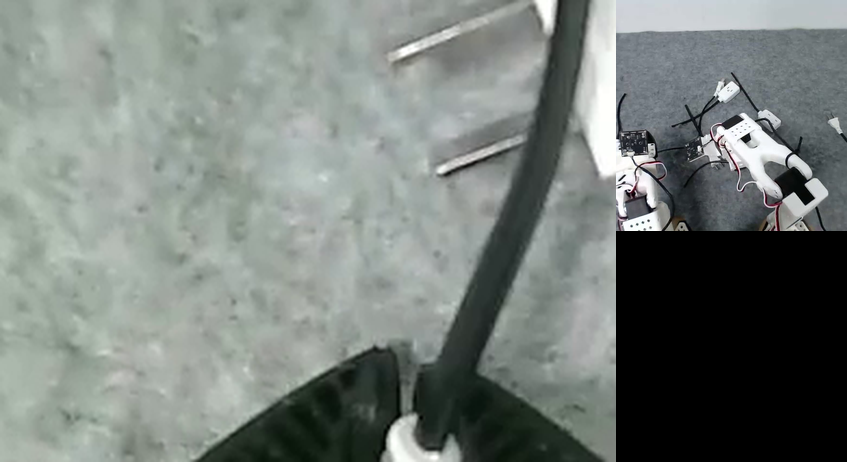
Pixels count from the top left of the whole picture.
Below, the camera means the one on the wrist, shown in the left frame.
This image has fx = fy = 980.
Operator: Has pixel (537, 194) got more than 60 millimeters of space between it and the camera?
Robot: Yes.
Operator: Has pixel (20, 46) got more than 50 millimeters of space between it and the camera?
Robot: Yes.
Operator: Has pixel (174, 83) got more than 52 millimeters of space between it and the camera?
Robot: Yes.
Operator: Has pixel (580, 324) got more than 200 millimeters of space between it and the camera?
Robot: No.
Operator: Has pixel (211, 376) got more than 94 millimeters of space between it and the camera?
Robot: Yes.
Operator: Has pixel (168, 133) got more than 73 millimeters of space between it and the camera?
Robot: Yes.
